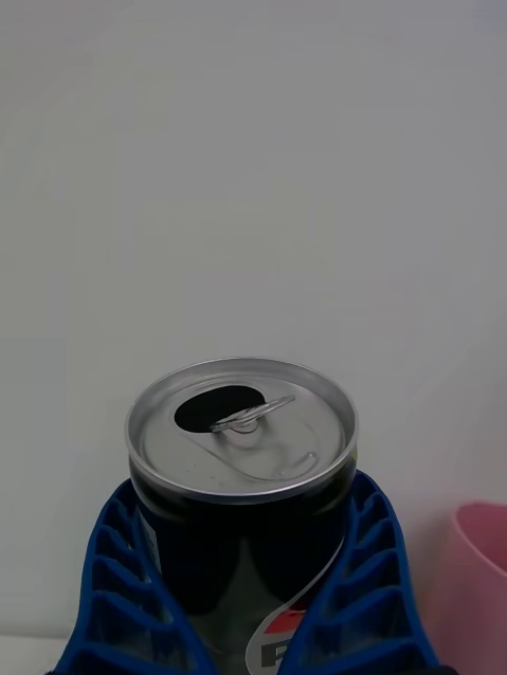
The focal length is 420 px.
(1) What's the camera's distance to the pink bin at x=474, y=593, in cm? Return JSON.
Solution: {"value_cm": 34.7}
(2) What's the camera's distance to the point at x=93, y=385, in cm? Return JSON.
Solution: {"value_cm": 38.3}
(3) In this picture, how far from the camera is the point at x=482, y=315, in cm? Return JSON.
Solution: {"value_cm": 42.2}
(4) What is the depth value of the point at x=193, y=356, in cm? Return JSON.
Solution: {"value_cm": 39.1}
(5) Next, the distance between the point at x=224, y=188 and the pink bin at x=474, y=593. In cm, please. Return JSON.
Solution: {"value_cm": 40.9}
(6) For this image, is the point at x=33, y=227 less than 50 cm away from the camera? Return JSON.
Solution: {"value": true}
